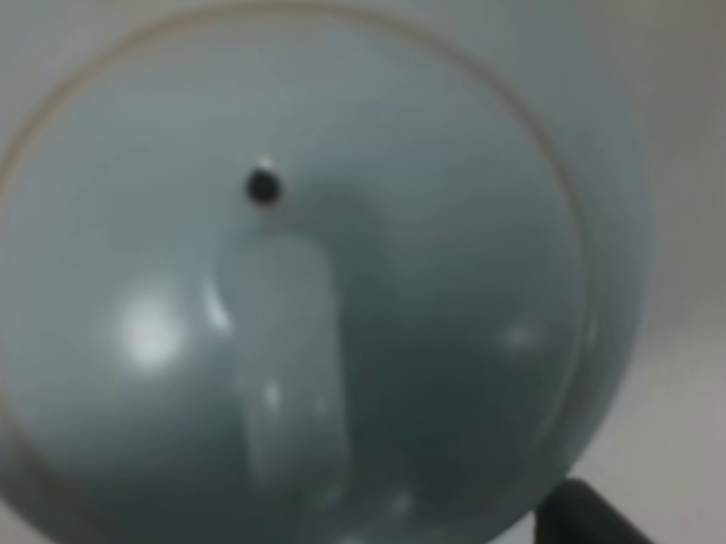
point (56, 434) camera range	8 centimeters.
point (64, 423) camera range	8 centimeters.
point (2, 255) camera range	8 centimeters.
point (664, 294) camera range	16 centimeters.
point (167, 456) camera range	8 centimeters.
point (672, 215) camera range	15 centimeters.
